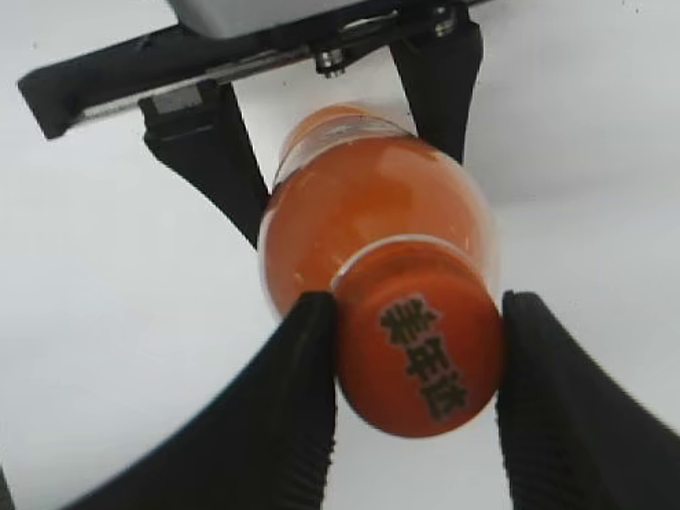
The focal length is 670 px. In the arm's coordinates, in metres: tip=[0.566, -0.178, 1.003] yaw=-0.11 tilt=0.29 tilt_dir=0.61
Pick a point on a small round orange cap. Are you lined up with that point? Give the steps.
Small round orange cap: pixel (422, 359)
Where the gripper would land: (421, 350)
Error right in the picture ≈ -0.004 m
Error up in the picture ≈ 0.005 m
Picture right, in the arm's axes = (cos(yaw), sin(yaw)) = (cos(-0.11), sin(-0.11)) = (0.994, -0.110)
Picture up, in the arm's axes = (-sin(yaw), cos(yaw)) = (0.110, 0.994)
Move = error right × picture right + error up × picture up = -0.004 × (0.994, -0.110) + 0.005 × (0.110, 0.994) = (-0.003, 0.005) m
New position = tip + move = (0.566, -0.178) + (-0.003, 0.005) = (0.563, -0.173) m
Length of the move = √((-0.003)² + 0.005²) = 0.006 m
Lined up (within 0.02 m)? 0.006 < 0.02, so yes
